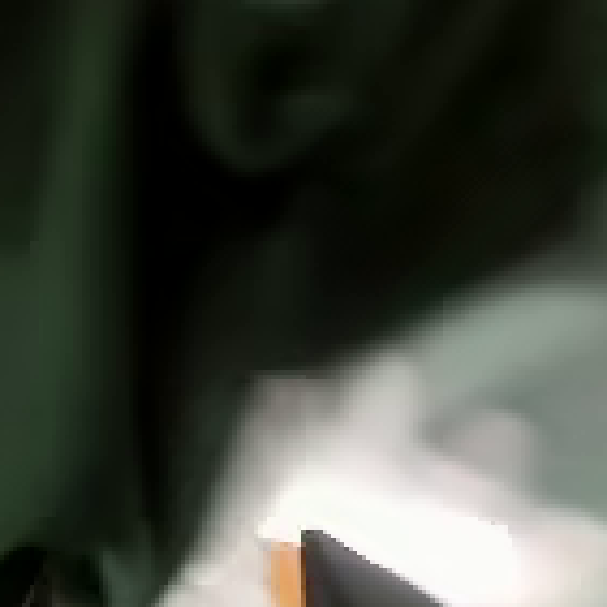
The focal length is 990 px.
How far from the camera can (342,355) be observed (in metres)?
0.174

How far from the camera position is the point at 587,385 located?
14.8 centimetres

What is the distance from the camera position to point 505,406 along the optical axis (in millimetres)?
158

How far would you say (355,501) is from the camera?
0.185m

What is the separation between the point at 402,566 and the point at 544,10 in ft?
0.325

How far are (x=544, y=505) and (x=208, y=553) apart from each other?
8.8 centimetres

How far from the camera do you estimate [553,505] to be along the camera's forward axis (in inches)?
6.23

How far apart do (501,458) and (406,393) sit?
0.73 inches

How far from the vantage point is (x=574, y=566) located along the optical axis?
0.159 metres

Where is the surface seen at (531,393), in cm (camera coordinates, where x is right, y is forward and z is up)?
(3.4, 15.4, -1.4)

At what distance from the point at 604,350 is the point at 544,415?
1.5 centimetres

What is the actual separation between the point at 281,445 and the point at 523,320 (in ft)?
0.196

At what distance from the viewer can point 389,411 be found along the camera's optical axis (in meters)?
0.172

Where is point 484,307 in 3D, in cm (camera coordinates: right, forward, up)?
(2.7, 15.5, -0.1)

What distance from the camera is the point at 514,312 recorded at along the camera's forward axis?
152mm

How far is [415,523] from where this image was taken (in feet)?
0.581

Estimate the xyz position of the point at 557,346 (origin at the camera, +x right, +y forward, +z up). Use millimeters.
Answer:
(37, 149, -6)
